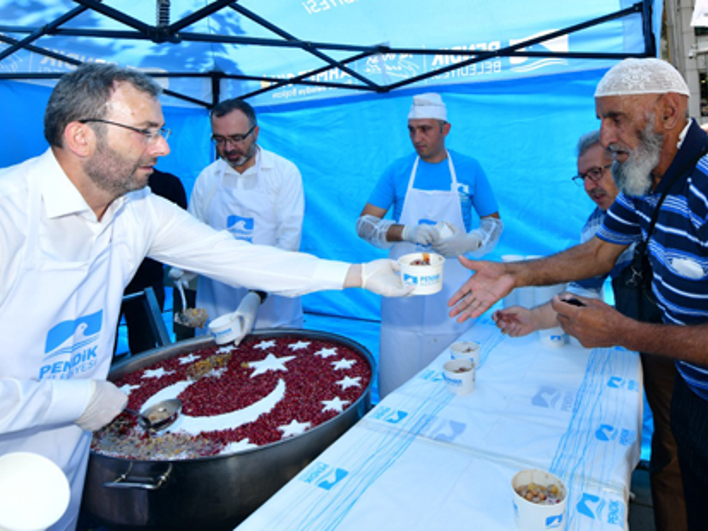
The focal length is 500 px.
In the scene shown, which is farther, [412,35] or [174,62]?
[174,62]

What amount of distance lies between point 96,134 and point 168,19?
2475 millimetres

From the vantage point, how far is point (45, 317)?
1.94 m

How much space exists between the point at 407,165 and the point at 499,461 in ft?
10.4

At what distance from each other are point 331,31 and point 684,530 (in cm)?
466

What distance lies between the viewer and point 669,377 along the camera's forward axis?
2.65 meters

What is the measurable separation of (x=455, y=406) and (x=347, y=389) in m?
0.68

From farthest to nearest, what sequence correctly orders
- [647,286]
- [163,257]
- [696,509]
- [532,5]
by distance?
[532,5] > [163,257] > [647,286] > [696,509]

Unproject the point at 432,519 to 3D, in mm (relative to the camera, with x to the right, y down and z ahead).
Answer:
(223, 700, 1359)

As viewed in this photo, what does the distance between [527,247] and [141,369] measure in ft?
13.0

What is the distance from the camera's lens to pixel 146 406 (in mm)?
2484

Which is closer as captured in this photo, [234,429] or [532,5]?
[234,429]

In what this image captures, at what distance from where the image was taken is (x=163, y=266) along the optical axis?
18.6 ft

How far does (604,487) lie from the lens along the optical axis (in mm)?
1409

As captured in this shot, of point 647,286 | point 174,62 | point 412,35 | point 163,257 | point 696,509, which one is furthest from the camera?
point 174,62

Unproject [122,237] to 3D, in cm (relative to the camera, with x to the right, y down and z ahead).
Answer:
(-93, -12, 226)

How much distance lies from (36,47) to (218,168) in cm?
196

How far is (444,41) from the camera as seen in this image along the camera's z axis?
4649 millimetres

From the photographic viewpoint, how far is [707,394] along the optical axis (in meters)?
1.60

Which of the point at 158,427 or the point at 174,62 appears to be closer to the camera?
the point at 158,427

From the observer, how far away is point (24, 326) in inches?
75.4

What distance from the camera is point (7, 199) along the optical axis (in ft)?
6.09

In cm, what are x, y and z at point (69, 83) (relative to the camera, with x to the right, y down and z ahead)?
(-97, -64, 194)
